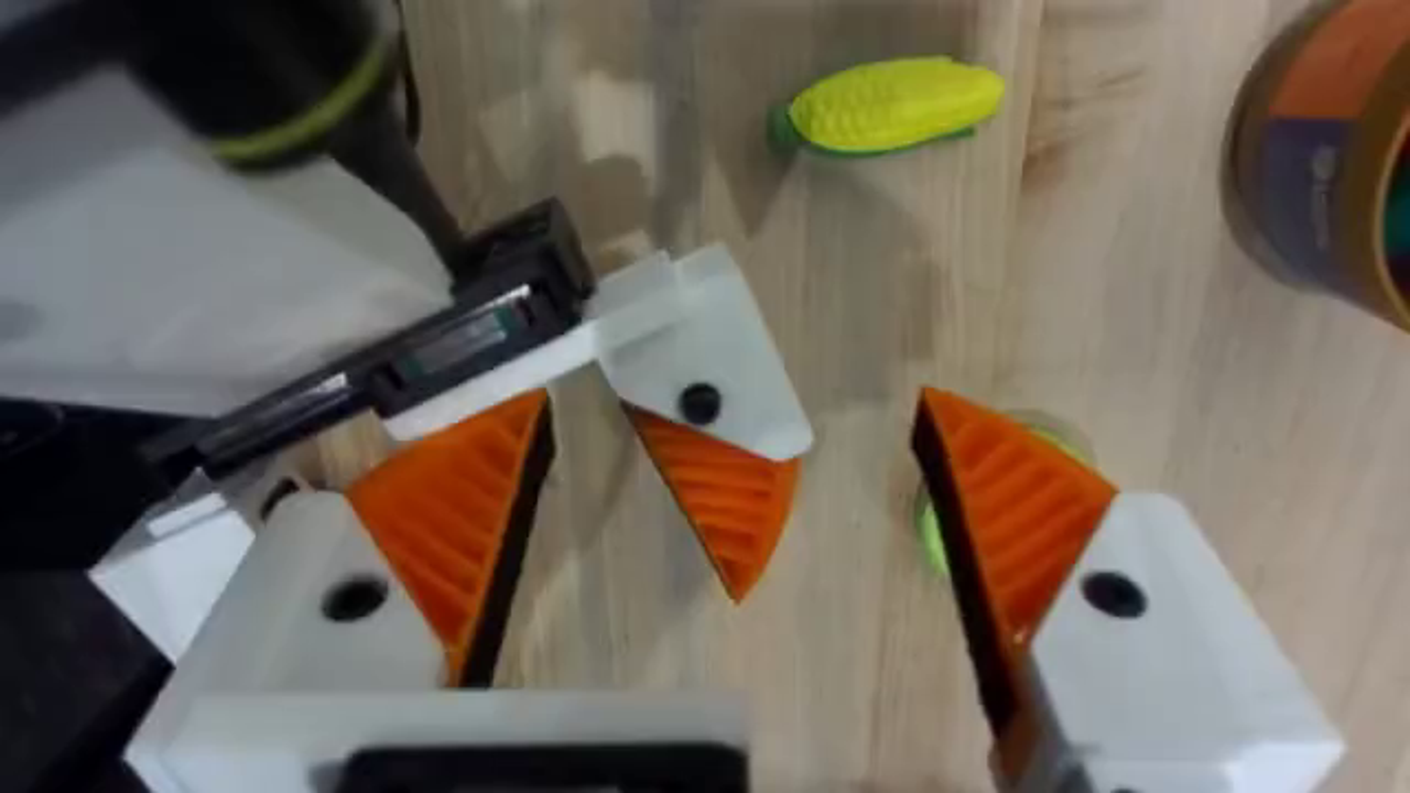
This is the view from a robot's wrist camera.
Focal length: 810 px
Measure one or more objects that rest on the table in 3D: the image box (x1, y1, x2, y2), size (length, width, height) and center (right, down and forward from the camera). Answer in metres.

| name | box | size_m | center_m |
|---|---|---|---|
| yellow toy corn | [769, 57, 1005, 156] | [0.087, 0.031, 0.033] | [0.070, -0.114, 0.313] |

